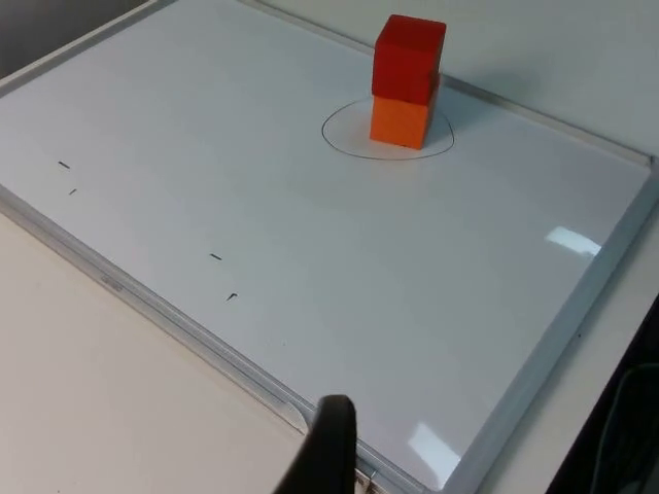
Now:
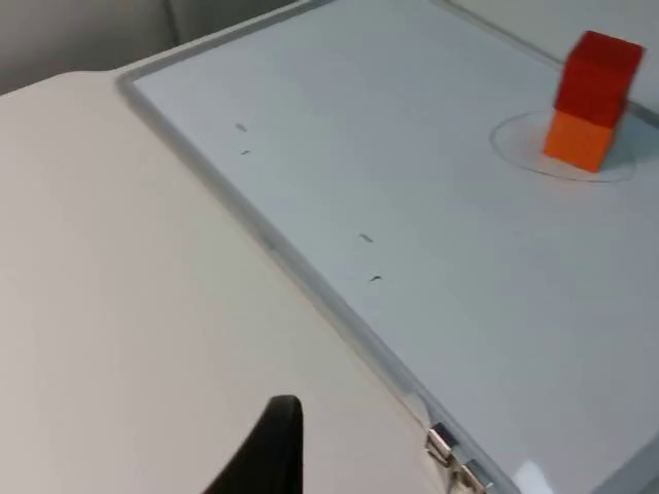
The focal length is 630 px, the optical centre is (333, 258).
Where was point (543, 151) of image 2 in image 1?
[370, 137]
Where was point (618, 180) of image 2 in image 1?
[443, 153]
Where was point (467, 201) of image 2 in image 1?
[309, 199]
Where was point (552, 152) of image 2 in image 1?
[378, 137]
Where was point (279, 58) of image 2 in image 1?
[91, 85]
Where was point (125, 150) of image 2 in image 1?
out of view
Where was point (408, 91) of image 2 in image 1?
[232, 98]
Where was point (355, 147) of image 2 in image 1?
[188, 165]
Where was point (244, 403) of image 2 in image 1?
[114, 460]
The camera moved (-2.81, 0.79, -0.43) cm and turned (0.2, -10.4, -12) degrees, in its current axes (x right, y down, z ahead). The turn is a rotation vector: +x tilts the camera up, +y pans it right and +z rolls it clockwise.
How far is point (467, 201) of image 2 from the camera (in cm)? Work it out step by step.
Match in image 1: (309, 199)
Lens distortion: small
Corrected for the turn = (309, 199) rotated by (-0.2, 10.4, 12) degrees = (436, 209)
Parallax in x = 436 - 467 = -31 px
Pixels from centre = 436 - 333 = 103 px
Depth = (focal length * move right - pixels from centre * move ahead) / parallax = (630 * (-2.81) - 103 * (-0.43)) / (-31) = (-1770.3 - (-44.29)) / (-31) = -1726.01 / (-31) = 55.7 cm
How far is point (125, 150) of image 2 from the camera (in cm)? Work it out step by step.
Match in image 1: out of view, so can't triangulate
Depth by eye ≈ 61.8 cm
